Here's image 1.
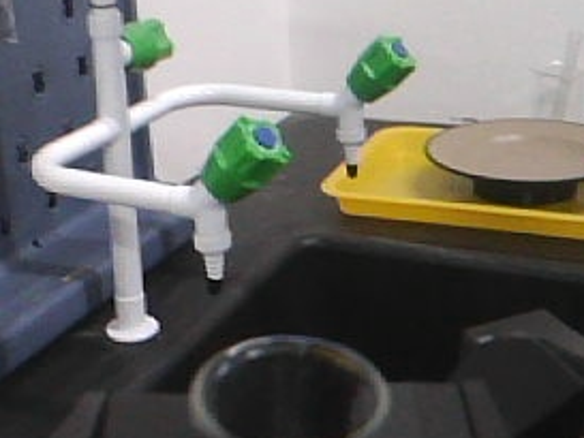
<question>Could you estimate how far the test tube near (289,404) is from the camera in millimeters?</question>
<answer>About 109 mm.</answer>
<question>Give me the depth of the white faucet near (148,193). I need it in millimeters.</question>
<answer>About 694 mm.</answer>
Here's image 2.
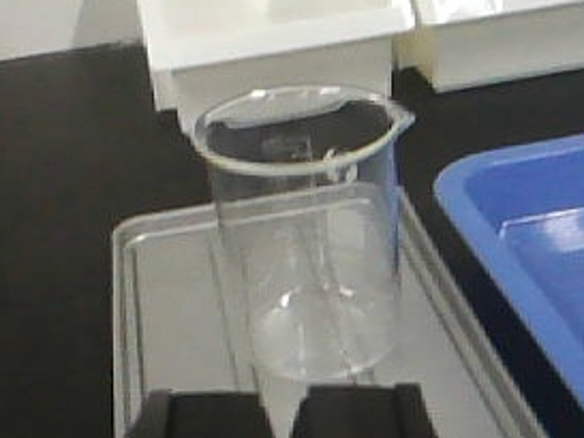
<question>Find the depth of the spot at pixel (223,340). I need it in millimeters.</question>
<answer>About 438 mm.</answer>
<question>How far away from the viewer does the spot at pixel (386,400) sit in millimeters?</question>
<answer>About 116 mm.</answer>
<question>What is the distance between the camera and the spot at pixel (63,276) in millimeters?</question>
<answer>About 503 mm.</answer>
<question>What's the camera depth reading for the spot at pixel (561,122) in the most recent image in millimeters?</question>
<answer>About 600 mm.</answer>
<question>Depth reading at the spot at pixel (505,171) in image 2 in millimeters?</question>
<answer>About 490 mm.</answer>
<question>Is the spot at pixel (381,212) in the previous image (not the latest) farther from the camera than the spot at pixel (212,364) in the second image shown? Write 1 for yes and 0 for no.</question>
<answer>1</answer>
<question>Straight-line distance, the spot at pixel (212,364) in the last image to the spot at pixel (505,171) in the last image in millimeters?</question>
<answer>About 168 mm.</answer>
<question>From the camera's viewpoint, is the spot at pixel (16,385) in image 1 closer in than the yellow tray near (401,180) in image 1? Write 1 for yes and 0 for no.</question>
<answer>1</answer>
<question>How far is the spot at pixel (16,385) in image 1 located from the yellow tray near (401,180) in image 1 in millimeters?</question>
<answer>About 545 mm.</answer>
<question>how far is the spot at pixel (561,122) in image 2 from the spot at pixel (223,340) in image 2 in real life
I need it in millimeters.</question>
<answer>About 266 mm.</answer>
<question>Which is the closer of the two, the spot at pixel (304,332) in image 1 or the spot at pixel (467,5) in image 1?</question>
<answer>The spot at pixel (304,332) in image 1.</answer>
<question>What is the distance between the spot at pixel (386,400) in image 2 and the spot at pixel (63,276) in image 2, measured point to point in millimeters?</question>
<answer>About 406 mm.</answer>
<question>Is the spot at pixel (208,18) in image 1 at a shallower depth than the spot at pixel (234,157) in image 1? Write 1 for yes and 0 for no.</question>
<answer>0</answer>
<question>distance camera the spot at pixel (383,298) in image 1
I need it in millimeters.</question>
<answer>About 1076 mm.</answer>
